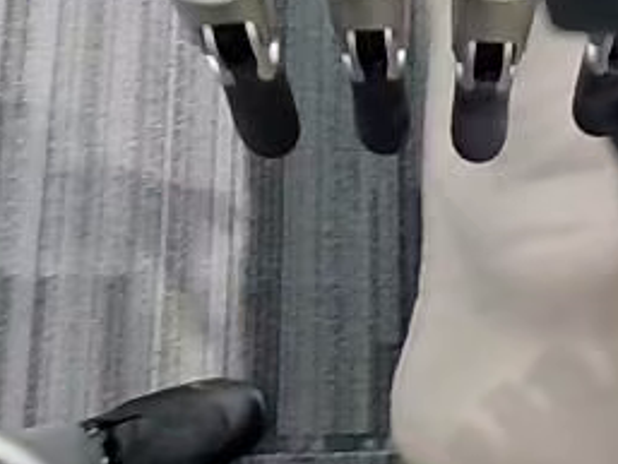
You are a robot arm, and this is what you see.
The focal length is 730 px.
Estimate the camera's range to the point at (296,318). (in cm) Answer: Somewhere near 59.8 centimeters.
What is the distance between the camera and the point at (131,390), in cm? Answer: Approximately 57.7 centimeters.
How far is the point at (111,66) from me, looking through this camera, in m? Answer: 0.622 meters.
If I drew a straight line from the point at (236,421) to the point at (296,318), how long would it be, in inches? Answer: About 3.7 inches, straight-line.
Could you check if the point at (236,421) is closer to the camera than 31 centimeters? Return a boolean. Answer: False
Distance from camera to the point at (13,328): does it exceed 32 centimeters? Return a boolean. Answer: True
